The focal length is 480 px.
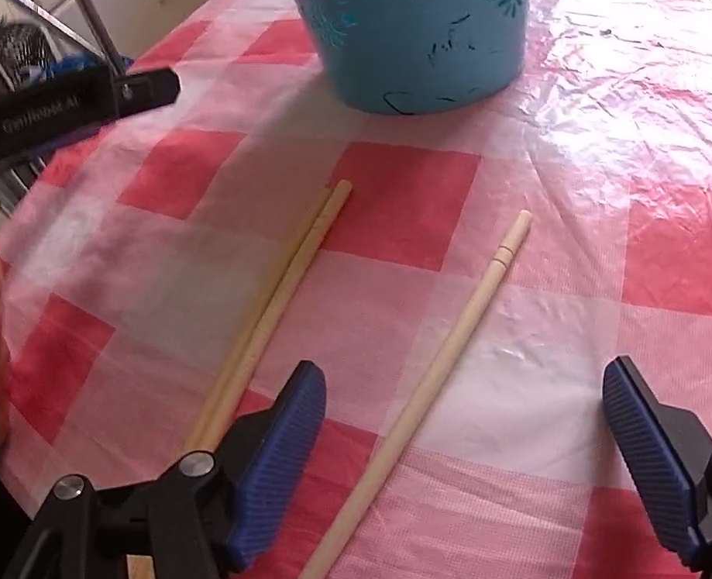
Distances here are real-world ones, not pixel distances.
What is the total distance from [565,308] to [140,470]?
142 millimetres

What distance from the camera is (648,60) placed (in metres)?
0.178

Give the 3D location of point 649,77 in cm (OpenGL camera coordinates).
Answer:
(13.1, 9.7, -17.2)

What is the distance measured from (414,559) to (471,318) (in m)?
0.069

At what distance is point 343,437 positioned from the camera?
0.128 m

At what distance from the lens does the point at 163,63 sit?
0.966 ft

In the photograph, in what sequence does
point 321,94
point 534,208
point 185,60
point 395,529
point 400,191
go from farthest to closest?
point 185,60 > point 321,94 > point 400,191 > point 534,208 > point 395,529

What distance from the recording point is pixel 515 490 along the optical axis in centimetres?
10.6

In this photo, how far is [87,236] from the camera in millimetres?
211

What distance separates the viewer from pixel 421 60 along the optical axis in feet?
0.557

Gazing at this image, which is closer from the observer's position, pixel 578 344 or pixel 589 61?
pixel 578 344

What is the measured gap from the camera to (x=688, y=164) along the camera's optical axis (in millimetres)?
141

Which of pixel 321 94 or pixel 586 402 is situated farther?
pixel 321 94

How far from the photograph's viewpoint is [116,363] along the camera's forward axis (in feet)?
0.536

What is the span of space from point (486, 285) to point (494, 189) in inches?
1.72

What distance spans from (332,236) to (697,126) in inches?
6.07

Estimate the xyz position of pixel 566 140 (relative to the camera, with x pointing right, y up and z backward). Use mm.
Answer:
(80, 57, -164)

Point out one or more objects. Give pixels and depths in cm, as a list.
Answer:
- single chopstick (428, 389): 12.7 cm
